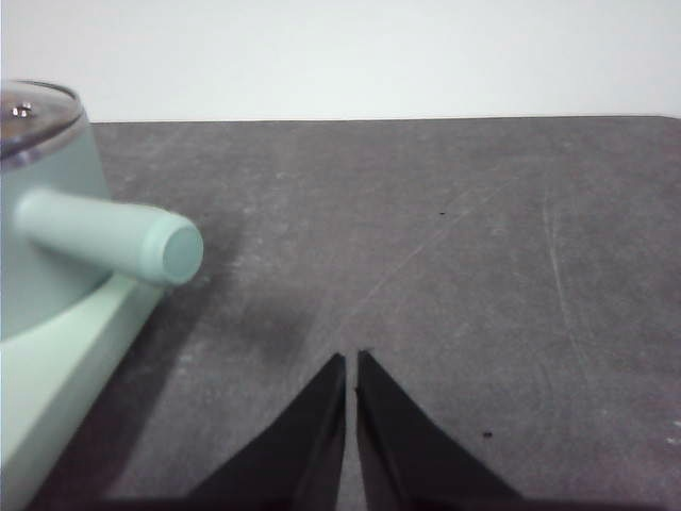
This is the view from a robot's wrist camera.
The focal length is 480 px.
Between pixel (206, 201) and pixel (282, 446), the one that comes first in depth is pixel (282, 446).
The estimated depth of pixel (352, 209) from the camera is 0.46 meters.
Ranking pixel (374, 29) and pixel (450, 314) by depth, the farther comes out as pixel (374, 29).
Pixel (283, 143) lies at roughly 0.62 meters from the camera.
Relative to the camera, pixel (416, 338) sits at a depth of 0.31 meters.
